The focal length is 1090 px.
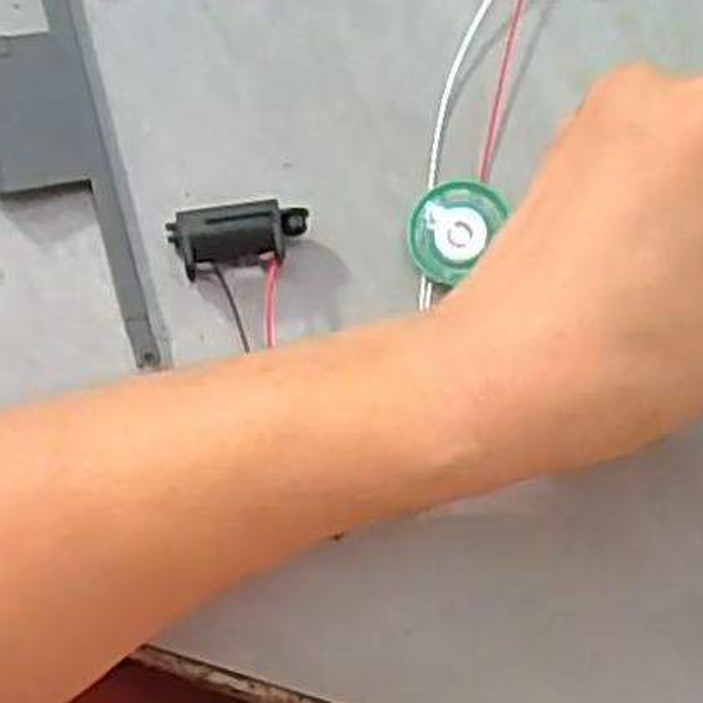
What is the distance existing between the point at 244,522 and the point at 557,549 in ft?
0.364

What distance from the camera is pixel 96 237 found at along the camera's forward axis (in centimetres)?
30.0

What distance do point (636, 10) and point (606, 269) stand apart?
142 millimetres

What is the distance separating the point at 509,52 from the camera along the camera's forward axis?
0.316 metres

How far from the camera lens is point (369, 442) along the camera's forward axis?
0.730ft

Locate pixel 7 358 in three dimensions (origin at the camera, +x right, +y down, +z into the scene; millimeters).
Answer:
(-90, 3, 290)

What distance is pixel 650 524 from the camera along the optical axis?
0.304m

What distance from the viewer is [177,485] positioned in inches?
8.84

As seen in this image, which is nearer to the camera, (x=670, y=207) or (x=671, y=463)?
(x=670, y=207)

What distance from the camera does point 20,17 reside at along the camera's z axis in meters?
0.304

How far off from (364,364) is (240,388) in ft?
0.087

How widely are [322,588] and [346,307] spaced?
77mm

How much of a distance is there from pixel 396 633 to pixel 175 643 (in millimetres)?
60

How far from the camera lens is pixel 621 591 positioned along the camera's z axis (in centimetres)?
30.3

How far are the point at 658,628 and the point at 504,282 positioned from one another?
13.1 cm

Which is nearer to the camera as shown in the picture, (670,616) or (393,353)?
(393,353)

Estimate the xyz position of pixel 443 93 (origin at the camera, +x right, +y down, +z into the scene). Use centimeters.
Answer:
(2.6, -7.1, 31.6)

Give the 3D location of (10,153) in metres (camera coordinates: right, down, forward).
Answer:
(-0.087, -0.050, 0.291)

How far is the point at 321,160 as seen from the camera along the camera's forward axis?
31.0cm

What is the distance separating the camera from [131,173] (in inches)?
11.81

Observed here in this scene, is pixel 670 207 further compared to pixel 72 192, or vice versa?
pixel 72 192
